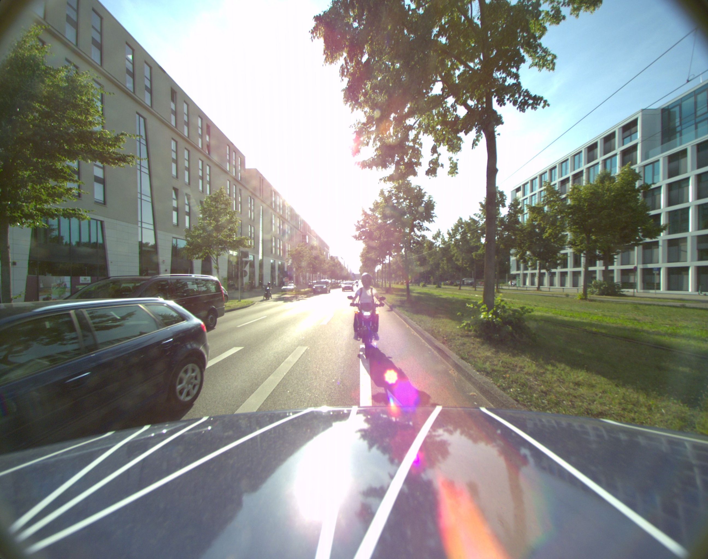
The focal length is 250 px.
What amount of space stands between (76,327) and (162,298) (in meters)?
5.63

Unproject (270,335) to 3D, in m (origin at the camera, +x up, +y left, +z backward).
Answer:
(-1.72, 2.78, -8.12)

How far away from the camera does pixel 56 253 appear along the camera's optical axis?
710 inches

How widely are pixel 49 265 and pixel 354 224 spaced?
77.9 ft

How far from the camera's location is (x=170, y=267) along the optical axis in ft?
93.5

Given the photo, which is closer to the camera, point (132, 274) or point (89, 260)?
point (89, 260)

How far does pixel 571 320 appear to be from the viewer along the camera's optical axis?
348 inches

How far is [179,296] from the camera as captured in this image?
25.2 ft

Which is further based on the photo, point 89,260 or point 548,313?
point 89,260

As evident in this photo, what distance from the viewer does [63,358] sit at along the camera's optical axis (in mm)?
2142

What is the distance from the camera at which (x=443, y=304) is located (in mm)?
14568

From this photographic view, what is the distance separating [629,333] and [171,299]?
12.8 m

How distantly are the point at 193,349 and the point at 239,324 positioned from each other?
7.26 meters

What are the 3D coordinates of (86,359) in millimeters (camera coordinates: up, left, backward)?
(-671, 2347, -2170)

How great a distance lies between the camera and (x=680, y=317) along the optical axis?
31.2 feet

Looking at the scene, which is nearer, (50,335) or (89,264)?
(50,335)

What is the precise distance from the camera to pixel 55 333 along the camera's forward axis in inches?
79.5

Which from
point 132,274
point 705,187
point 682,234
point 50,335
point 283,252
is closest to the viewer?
point 50,335

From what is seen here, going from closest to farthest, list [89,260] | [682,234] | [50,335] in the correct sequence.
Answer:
[50,335], [89,260], [682,234]

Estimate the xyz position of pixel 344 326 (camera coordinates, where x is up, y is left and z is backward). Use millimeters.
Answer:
(-1640, 416, -9165)

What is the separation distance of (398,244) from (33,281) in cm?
2472

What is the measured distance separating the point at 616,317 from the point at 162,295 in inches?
640

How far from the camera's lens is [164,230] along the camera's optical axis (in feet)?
90.6
